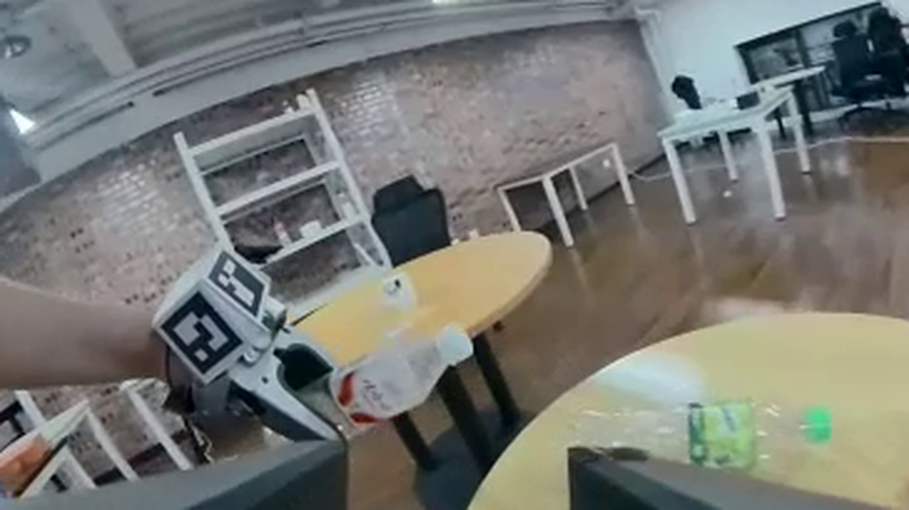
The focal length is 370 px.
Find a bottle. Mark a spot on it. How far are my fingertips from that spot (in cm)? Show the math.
Where the fingertips would meet: at (432, 438), depth: about 10.7 cm
Bottle: at (394, 379), depth: about 30.7 cm
Forward = object depth - fingertip depth = 30.7 - 10.7 = 20.0 cm
Right of the fingertips: about -4.5 cm
Down from the fingertips: about 4.7 cm
Total distance = sqrt(forward^2 + right^2 + down^2) = sqrt(20.0^2 + (-4.5)^2 + 4.7^2) = 21.0 cm
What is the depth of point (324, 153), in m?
3.136
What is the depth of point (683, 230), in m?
2.574
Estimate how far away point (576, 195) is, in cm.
449.6
